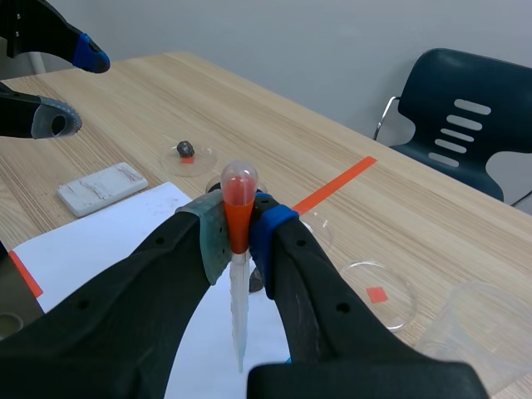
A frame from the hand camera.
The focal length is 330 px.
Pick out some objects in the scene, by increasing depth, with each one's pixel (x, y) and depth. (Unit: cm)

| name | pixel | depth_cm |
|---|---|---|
| clear plastic cup | [484, 327] | 27.3 |
| dark rock | [256, 284] | 35.6 |
| white paper sheet | [61, 260] | 36.2 |
| clear petri dish | [388, 295] | 38.0 |
| white eraser | [83, 196] | 42.5 |
| clear petri dish | [316, 223] | 45.9 |
| clear petri dish | [215, 180] | 50.4 |
| dark rock | [184, 149] | 53.1 |
| clear petri dish | [204, 160] | 54.0 |
| dark blue chair | [465, 110] | 106.4 |

